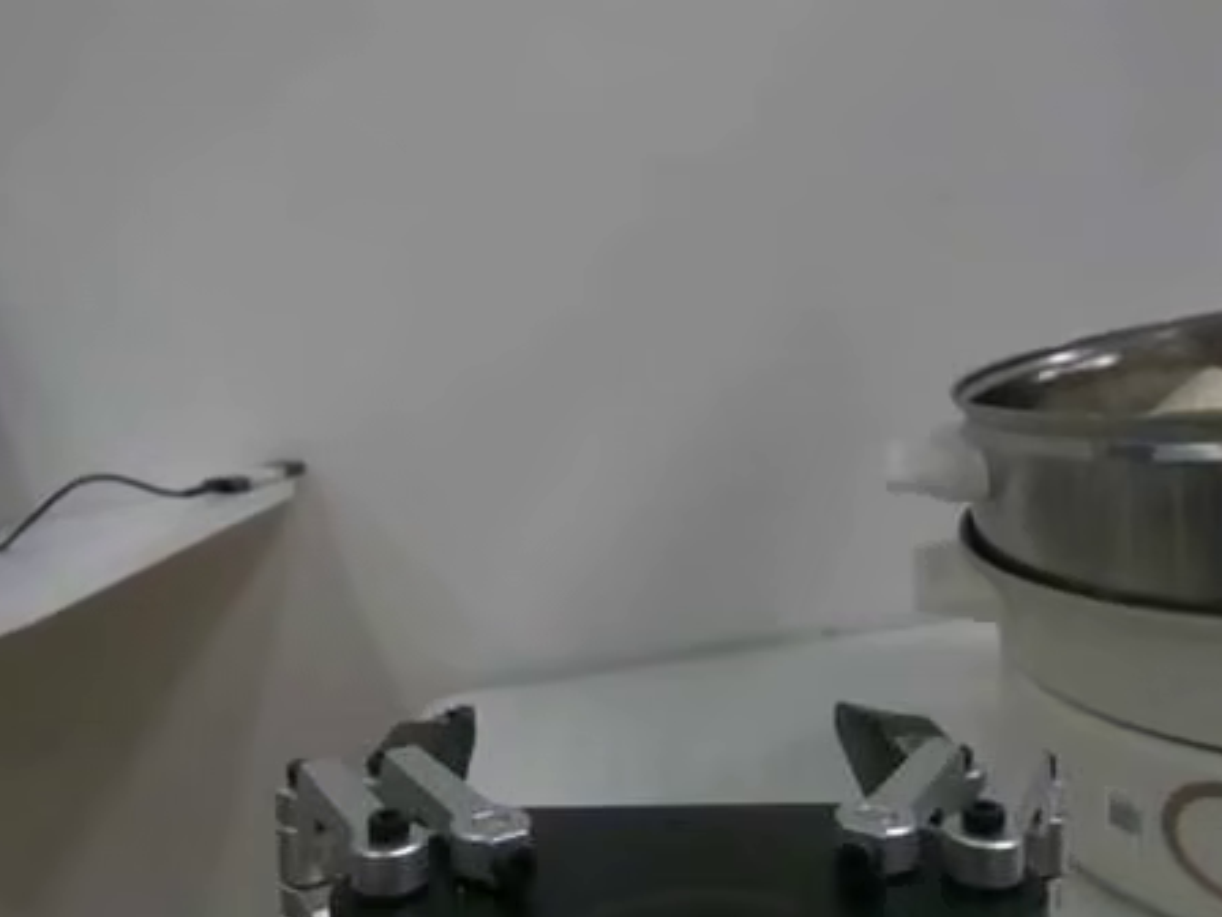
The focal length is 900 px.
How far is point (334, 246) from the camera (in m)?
0.727
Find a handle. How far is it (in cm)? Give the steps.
Location: (939, 468)
Edges: (887, 465), (986, 465)
Size in the image = 986 − 887 = 99 px
Real size ≈ 4.5 cm
Depth = focal length × real size / size in the image = 900 × 4.5 / 99 = 40.9 cm
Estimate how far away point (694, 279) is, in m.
0.695
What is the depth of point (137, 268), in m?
0.754
